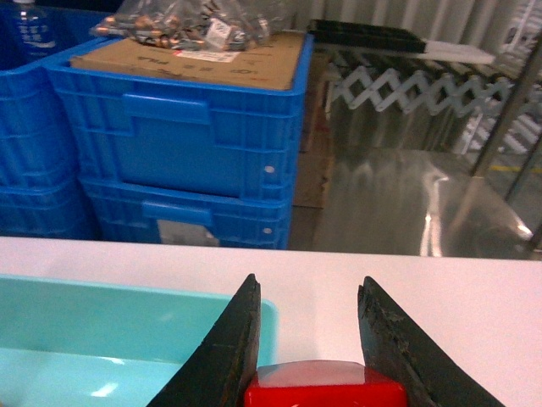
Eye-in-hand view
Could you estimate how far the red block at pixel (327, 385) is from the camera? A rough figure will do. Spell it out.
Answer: Seven centimetres.
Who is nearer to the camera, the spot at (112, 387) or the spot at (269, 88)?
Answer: The spot at (112, 387).
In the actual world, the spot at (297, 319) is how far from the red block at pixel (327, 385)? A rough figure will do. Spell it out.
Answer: Thirty-four centimetres.
